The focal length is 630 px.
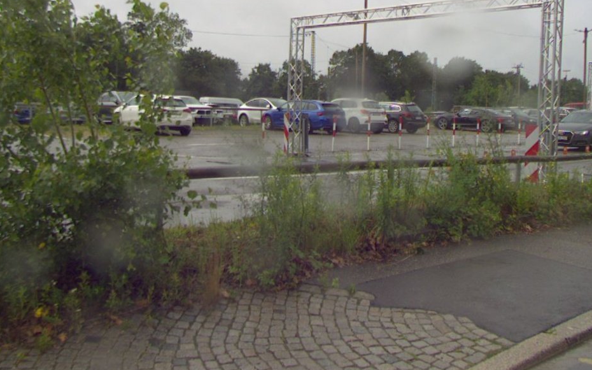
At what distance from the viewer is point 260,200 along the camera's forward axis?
17.6 feet

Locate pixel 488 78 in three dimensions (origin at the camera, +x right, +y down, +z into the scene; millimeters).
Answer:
(13405, -7225, 44335)

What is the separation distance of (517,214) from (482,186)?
551 mm

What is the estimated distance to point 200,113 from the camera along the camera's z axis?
1126 inches

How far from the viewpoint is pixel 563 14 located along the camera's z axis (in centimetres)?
1140

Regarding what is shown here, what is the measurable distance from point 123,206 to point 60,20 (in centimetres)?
147

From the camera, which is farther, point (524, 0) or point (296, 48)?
point (296, 48)

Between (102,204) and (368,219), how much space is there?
3.03 m

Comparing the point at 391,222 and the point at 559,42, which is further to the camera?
the point at 559,42

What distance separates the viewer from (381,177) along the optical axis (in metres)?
6.96

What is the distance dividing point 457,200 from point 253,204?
323 cm

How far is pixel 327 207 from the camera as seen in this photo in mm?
6756

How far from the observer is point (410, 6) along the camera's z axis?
14.0 m

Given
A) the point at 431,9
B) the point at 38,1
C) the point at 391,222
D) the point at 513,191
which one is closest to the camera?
the point at 38,1

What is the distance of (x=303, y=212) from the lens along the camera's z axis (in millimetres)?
5639

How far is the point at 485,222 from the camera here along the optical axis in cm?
757

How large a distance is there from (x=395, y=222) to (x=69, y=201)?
12.7 feet

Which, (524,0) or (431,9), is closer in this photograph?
(524,0)

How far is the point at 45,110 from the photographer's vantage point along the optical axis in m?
4.29

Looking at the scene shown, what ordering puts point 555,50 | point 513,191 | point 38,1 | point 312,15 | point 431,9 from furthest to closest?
point 312,15 > point 431,9 > point 555,50 > point 513,191 > point 38,1

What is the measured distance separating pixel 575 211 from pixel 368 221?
12.7 ft

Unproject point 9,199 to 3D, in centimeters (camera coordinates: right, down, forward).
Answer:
(-192, 9, 417)

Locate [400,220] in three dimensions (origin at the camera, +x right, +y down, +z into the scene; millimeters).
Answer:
(1155, 364, 7144)
